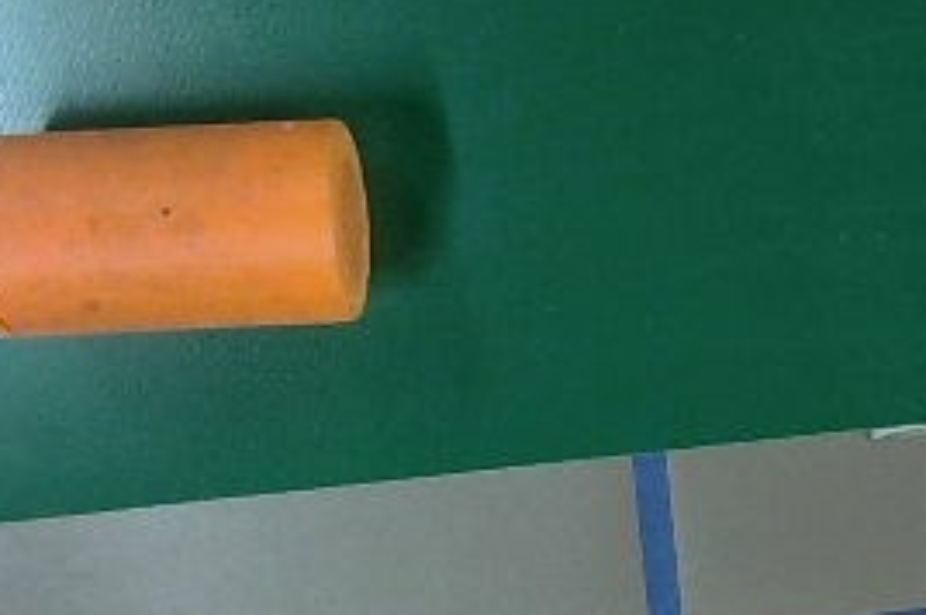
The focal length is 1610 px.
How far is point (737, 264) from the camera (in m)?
0.39
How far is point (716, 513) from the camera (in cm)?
47.5
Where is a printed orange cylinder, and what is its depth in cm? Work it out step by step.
Position in the image: (226, 222)
Opposite edges: (159, 130), (168, 330)
Span in the image = sqrt((168 - 159)**2 + (330 - 130)**2) = 200 px
True span ~ 4.4 cm
Distance = focal length * true span / span in the image = 1610 * 4.4 / 200 = 35.4 cm
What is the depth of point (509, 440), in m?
0.39
